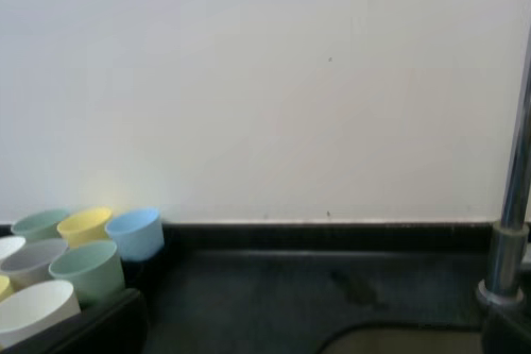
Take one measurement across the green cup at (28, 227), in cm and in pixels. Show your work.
True size: about 7.2 cm
Opposite edges: (12, 230), (58, 223)
Apparent size = sqrt((58 - 12)^2 + (230 - 223)^2) = 47 px
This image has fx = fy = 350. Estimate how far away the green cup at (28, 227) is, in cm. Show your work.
Distance from the camera = focal length * true size / apparent size = 350 * 7.2 / 47 = 53.6 cm
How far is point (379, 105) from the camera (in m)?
0.449
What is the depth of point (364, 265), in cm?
50.9
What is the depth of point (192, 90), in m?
0.476
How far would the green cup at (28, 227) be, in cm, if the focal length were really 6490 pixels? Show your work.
Distance from the camera = focal length * true size / apparent size = 6490 * 7.2 / 47 = 994.2 cm
